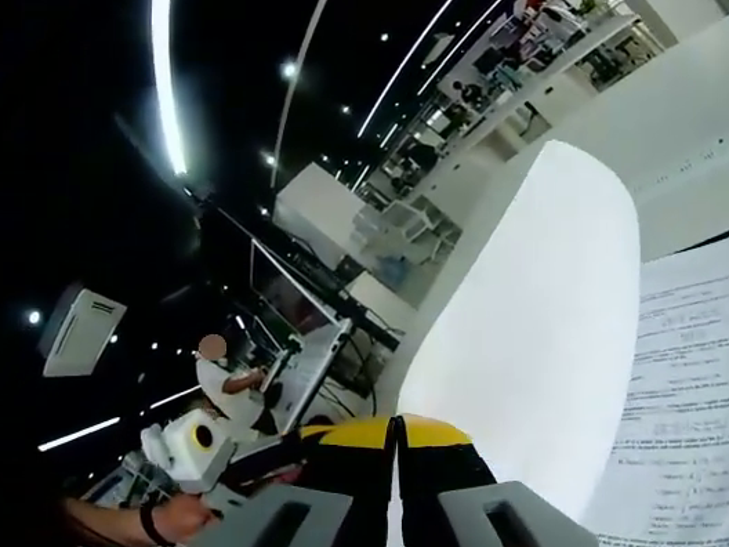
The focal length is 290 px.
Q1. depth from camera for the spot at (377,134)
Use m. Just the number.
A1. 5.192

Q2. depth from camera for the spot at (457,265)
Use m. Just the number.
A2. 0.661

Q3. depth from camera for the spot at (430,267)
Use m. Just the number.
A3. 3.511

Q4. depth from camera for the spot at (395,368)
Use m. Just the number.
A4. 0.564

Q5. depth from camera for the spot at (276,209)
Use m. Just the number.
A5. 4.704

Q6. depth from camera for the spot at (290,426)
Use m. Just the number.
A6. 0.462

